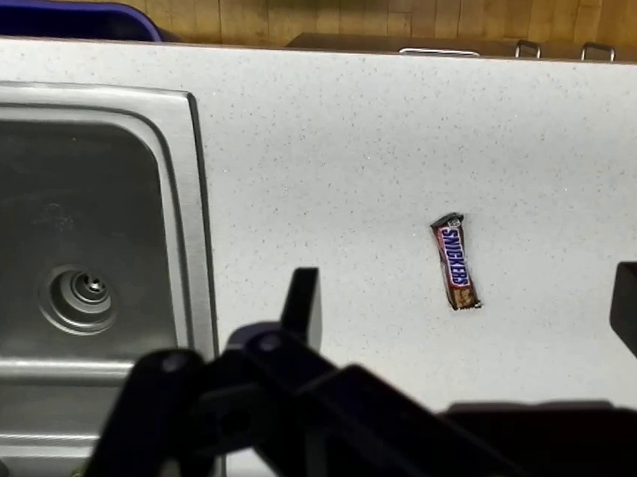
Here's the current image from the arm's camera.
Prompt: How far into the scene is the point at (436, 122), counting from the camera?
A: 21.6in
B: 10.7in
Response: A: 21.6in

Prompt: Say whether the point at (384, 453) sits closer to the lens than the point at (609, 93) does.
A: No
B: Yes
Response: B: Yes

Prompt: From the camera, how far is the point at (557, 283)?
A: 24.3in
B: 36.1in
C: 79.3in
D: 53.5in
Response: A: 24.3in

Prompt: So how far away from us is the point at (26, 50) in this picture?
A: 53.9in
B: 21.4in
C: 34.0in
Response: B: 21.4in

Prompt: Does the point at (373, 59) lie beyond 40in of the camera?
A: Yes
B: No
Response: B: No

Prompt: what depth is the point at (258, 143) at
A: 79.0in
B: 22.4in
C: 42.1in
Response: B: 22.4in

